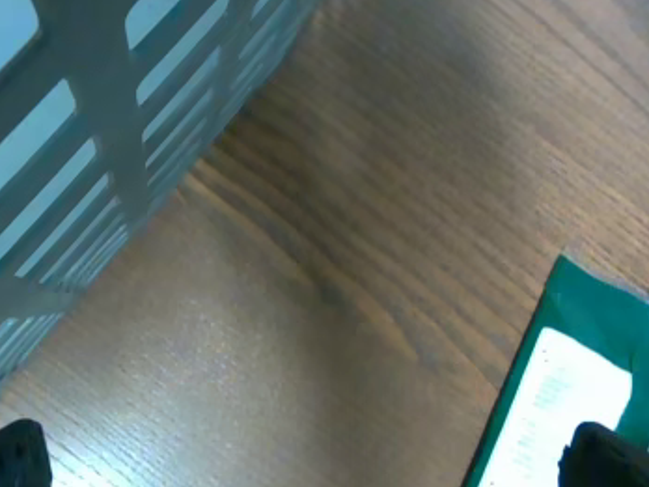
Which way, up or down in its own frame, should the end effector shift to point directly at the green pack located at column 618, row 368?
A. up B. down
B
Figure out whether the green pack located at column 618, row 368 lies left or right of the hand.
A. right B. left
A
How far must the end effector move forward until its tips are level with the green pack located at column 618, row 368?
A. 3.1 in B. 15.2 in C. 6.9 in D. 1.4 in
C
